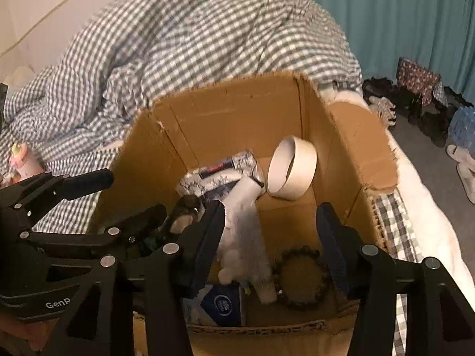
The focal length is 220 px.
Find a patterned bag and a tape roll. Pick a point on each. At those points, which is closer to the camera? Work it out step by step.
Patterned bag: at (419, 79), depth: about 137.2 cm
Tape roll: at (290, 187), depth: about 26.5 cm
Compare the depths: 26.5 < 137.2
Closer: tape roll
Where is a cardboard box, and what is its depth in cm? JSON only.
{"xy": [191, 130], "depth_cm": 33.0}
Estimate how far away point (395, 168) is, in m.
0.15
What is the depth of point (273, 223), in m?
0.29
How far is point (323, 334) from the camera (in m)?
0.08
